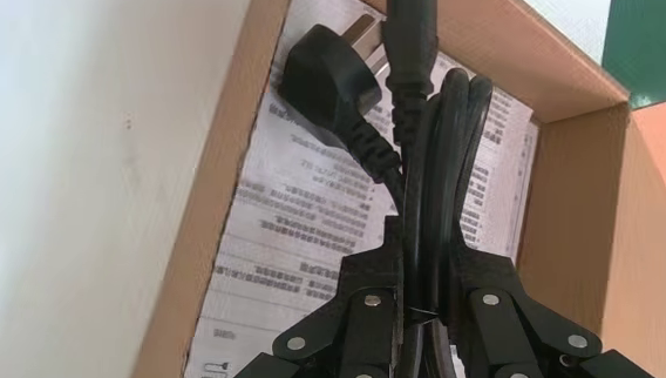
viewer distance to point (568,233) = 24.2 cm
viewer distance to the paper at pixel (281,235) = 19.8 cm
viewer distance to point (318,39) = 18.0 cm
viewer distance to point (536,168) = 27.1 cm
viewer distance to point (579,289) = 22.7 cm
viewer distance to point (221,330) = 18.2 cm
